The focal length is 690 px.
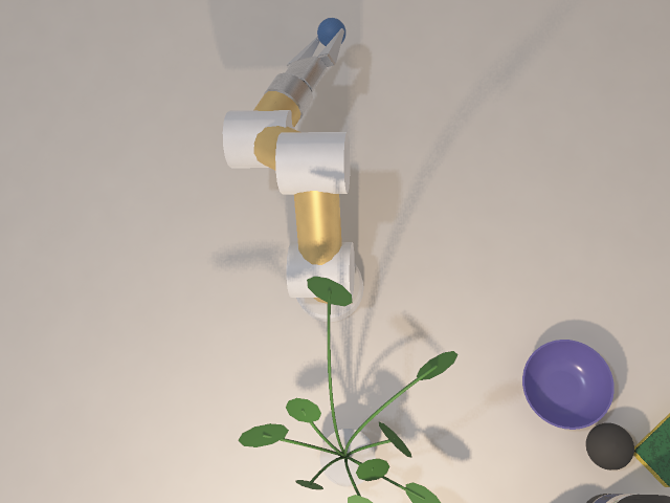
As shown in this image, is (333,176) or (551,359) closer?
(333,176)

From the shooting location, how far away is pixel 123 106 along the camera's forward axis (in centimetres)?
132.4

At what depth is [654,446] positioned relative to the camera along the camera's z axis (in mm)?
997

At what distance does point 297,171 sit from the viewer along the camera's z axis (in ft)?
3.070

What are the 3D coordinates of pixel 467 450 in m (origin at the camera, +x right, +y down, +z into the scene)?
(0.203, 0.304, 1.053)

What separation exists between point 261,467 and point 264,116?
539 millimetres

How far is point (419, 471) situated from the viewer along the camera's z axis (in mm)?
1051

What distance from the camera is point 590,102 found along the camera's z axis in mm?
1218

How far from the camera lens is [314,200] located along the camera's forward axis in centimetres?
96.5

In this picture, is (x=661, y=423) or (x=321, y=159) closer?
(x=321, y=159)

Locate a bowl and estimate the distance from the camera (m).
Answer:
(567, 384), 1.063 m

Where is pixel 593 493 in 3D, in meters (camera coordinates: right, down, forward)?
(0.381, 0.357, 1.013)

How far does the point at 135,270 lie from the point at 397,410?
512mm

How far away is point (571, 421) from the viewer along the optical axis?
3.374 ft

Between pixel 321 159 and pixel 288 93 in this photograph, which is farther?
pixel 288 93

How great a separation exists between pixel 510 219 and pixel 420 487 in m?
0.485

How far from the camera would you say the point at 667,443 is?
39.22 inches

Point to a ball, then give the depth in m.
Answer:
[609,446], 0.970 m

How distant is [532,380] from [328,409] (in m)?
0.322
